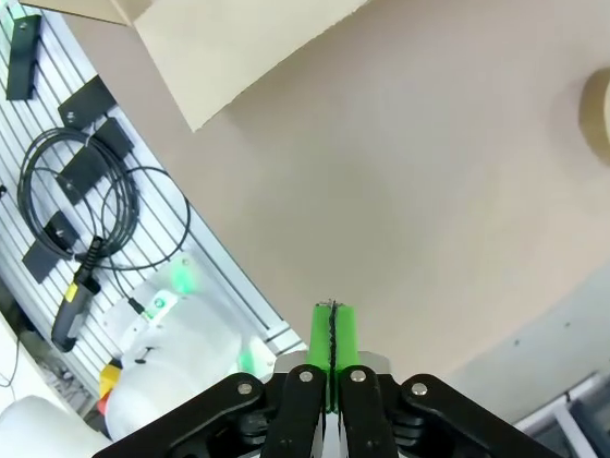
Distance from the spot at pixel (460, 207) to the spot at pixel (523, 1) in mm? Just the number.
236
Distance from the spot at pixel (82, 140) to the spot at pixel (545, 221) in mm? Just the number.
633
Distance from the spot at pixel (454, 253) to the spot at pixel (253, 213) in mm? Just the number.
217
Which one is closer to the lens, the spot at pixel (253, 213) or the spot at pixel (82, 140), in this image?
spot at pixel (253, 213)
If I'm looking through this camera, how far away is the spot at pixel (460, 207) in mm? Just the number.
386
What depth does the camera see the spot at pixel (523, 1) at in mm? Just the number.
319
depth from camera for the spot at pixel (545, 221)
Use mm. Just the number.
382
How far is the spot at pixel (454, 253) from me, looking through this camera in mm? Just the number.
400
